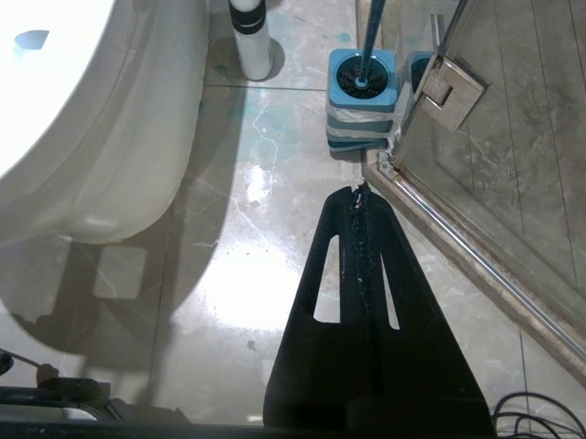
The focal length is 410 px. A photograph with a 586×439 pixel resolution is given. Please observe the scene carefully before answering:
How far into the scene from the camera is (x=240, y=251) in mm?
686

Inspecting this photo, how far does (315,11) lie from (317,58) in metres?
0.118

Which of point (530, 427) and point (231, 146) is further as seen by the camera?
point (231, 146)

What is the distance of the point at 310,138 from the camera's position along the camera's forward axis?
2.437 ft

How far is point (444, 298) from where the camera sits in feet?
2.079

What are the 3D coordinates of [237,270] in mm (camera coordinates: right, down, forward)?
(-88, 83, 676)

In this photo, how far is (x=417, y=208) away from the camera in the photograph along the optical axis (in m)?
0.645

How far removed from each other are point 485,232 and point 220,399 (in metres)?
0.462

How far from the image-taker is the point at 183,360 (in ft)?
2.097

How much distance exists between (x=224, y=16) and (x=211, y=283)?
536 millimetres

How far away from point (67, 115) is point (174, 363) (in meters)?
0.462

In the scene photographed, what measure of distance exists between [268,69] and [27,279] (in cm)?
54.6

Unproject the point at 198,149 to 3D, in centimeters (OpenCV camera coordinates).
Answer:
(-16.7, -12.6, 74.8)

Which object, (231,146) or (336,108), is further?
(231,146)

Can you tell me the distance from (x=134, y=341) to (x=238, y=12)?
529 millimetres

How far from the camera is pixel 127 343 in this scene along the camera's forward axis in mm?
653

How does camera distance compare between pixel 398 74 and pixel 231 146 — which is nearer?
pixel 398 74

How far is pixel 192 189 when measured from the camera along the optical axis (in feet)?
2.378

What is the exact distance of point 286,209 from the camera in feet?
2.305

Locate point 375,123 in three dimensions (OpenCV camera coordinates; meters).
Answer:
(0.121, -0.139, 0.590)

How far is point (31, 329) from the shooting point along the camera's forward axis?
2.192 feet
